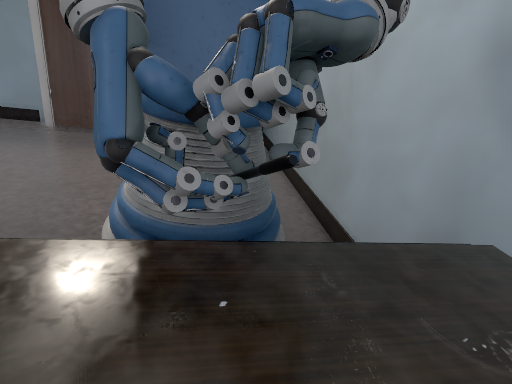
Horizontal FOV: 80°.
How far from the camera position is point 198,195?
0.34m

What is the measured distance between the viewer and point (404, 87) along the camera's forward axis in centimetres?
92.2

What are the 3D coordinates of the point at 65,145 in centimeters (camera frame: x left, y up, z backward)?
(121.9, 29.8, -193.9)

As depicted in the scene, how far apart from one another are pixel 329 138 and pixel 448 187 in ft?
2.32

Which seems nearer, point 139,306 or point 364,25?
point 139,306

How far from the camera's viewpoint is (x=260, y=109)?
1.003ft

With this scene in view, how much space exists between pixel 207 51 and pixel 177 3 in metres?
0.11

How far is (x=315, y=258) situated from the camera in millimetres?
433

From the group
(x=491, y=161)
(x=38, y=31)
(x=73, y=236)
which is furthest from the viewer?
(x=38, y=31)

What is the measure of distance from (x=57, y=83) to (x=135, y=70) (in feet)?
7.77

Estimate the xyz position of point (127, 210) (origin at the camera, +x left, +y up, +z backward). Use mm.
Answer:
(347, -50, -817)

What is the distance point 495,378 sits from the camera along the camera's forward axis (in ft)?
0.95

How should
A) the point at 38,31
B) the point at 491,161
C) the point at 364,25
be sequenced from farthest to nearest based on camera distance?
the point at 38,31 → the point at 491,161 → the point at 364,25

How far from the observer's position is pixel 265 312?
32.7cm

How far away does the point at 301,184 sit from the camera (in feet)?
5.56

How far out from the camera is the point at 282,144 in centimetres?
35.1

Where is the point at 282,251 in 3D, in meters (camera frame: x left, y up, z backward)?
(-0.038, -0.086, -0.437)

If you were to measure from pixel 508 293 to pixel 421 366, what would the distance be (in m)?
0.23

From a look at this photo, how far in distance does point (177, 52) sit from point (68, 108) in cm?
201.3

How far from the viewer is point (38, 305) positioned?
0.30 metres

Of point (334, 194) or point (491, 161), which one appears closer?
point (491, 161)

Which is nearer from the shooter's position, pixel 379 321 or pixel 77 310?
pixel 77 310

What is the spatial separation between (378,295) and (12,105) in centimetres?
284.6
